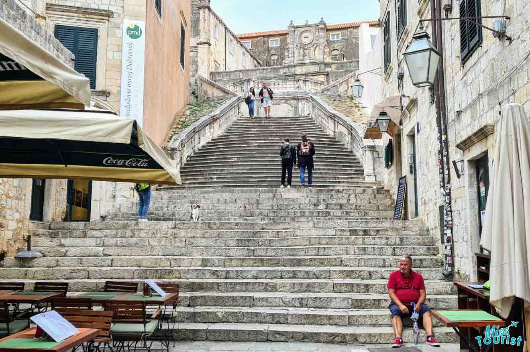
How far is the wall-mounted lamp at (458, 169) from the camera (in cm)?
869.5
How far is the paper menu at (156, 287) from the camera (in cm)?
662.5
